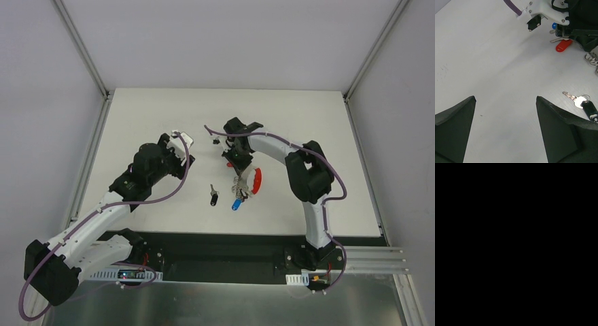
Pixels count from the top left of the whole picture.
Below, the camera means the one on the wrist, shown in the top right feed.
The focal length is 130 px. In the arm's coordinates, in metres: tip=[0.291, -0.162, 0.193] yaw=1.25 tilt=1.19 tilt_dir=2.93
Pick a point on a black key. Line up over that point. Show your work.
Black key: pixel (589, 109)
Going straight down, the gripper lands at: (527, 112)
Offset right in the image ~ 0.130 m
Offset up in the image ~ 0.000 m
Image right, in the arm's axes = (cos(yaw), sin(yaw)) = (cos(1.25), sin(1.25)) = (0.315, 0.949)
Image up, in the arm's axes = (-sin(yaw), cos(yaw)) = (-0.949, 0.315)
Move = offset right * image right + offset up * image up = 0.130 * (0.315, 0.949) + 0.000 * (-0.949, 0.315) = (0.041, 0.123) m
Target = tip + move = (0.291, -0.162) + (0.041, 0.123) = (0.332, -0.039) m
Length of the move = sqrt(0.041**2 + 0.123**2) = 0.130 m
Lined up before the move (within 0.02 m)? 0.130 >= 0.02, so no
